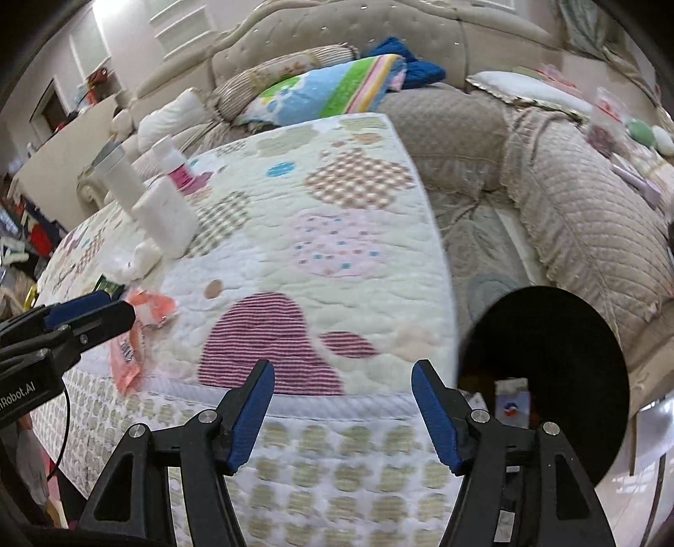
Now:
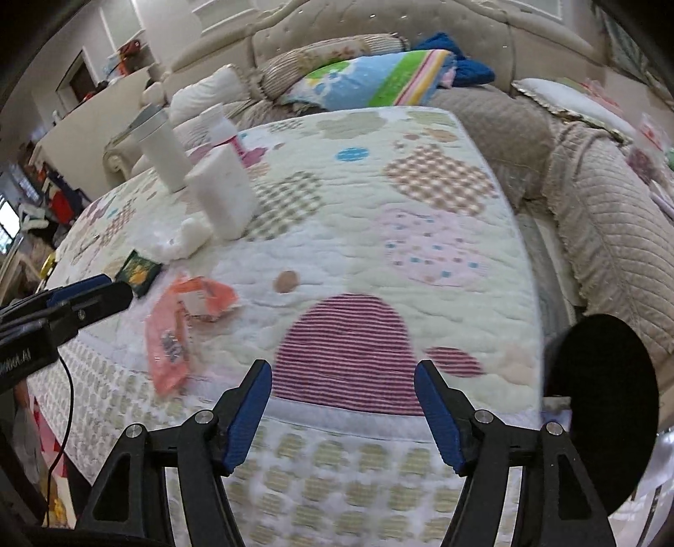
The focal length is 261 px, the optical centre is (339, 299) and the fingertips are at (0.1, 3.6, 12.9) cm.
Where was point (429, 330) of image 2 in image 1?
[324, 318]
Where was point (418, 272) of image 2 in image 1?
[319, 267]
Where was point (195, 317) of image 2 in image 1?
[147, 326]
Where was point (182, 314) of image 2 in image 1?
[137, 324]
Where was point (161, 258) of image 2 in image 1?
[122, 280]
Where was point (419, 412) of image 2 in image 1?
[314, 392]
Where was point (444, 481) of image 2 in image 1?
[343, 459]
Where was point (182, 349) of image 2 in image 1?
[134, 352]
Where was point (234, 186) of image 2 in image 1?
[173, 212]
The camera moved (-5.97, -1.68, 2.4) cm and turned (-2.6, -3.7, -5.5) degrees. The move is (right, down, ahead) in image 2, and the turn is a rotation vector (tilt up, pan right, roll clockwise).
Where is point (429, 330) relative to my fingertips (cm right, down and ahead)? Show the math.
Same point in image 1: (324, 318)
Lens distortion: small
Without the rotation = (324, 318) rotated by (2.6, 3.7, 5.5) degrees = (340, 305)
Parallax in x = 340 − 429 = -89 px
Pixels from centre = 340 − 339 = 1 px
Depth = (focal length × move right − pixels from centre × move ahead) ÷ parallax = (261 × (-5.97) − 1 × 2.4) ÷ (-89) = (-1558.17 − 2.4) ÷ (-89) = -1560.57 ÷ (-89) = 17.5 cm
Right of the camera ≈ 6.3 cm
Down from the camera ≈ 2.2 cm
From the fingertips = (right, down, depth) − fingertips = (6.3, 2.2, 17.5) − (0.1, 3.6, 12.9) = (6.2, -1.4, 4.6) cm
If I closed now, would that point be between the fingertips? no
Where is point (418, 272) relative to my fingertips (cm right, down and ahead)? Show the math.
Same point in image 1: (319, 267)
Lens distortion: small
Without the rotation = (319, 267) rotated by (2.6, 3.7, 5.5) degrees = (340, 254)
Parallax in x = 340 − 418 = -78 px
Pixels from centre = 340 − 339 = 1 px
Depth = (focal length × move right − pixels from centre × move ahead) ÷ parallax = (261 × (-5.97) − 1 × 2.4) ÷ (-78) = (-1558.17 − 2.4) ÷ (-78) = -1560.57 ÷ (-78) = 20.0 cm
Right of the camera ≈ 6.3 cm
Down from the camera ≈ -2.1 cm
From the fingertips = (right, down, depth) − fingertips = (6.3, -2.1, 20.0) − (0.1, 3.6, 12.9) = (6.2, -5.7, 7.1) cm
If I closed now, would that point be between the fingertips? no
